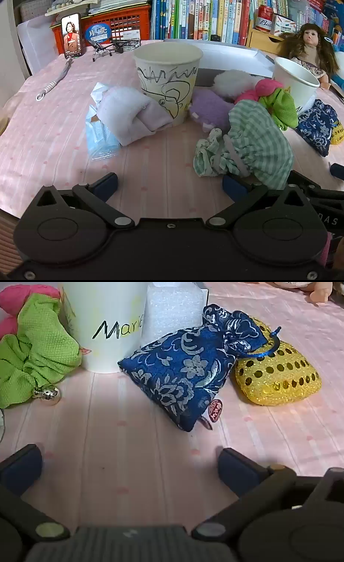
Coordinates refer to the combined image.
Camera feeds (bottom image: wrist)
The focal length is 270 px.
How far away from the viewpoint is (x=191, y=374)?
0.553 ft

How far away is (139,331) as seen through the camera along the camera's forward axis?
195 millimetres

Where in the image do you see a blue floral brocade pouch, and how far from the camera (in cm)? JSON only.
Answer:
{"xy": [187, 369], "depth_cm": 17.3}

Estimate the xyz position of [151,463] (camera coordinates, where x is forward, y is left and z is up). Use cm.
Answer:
(15.4, 1.1, -2.3)

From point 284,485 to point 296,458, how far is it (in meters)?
0.10

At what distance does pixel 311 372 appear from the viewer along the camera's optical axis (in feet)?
0.64

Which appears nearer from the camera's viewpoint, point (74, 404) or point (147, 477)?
point (147, 477)

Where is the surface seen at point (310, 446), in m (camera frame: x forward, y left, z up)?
(0.175, -0.096, -0.019)

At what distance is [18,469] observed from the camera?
102 mm

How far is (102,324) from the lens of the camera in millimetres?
172

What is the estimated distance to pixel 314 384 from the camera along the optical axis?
197mm

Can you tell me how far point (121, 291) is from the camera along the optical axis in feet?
0.52

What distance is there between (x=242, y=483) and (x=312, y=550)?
0.07m

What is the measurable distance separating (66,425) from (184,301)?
0.13m

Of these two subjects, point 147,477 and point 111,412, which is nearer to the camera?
point 147,477

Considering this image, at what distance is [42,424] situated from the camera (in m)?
0.16

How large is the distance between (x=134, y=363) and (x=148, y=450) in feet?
0.22

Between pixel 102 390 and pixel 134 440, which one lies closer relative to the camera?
pixel 134 440
